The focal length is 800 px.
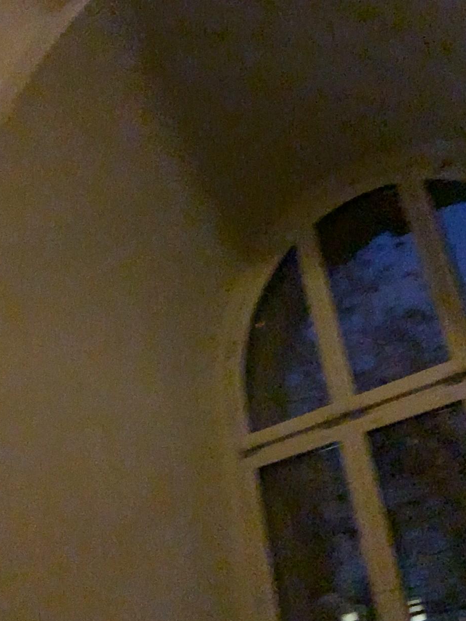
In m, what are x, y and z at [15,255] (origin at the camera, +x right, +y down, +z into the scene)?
(-0.87, -0.22, 3.17)

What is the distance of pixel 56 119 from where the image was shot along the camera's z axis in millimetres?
3139

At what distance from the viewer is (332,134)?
3541 millimetres

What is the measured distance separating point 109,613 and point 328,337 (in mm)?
1366

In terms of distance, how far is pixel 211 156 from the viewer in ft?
11.5

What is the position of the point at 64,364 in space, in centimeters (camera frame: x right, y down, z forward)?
(-68, 22, 325)

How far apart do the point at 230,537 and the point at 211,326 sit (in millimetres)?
996

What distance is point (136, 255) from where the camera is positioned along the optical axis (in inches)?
140

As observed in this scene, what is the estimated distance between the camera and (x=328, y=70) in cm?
319

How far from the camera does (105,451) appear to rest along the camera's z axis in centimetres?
324

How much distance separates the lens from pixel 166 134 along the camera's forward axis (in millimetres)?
3371

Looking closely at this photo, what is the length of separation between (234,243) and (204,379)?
66cm

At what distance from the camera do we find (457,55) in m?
2.75

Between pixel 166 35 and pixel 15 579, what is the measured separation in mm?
2042

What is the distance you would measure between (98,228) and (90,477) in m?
1.03

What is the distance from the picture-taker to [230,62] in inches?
125

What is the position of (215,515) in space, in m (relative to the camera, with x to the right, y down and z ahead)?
(-0.08, 0.87, 3.47)
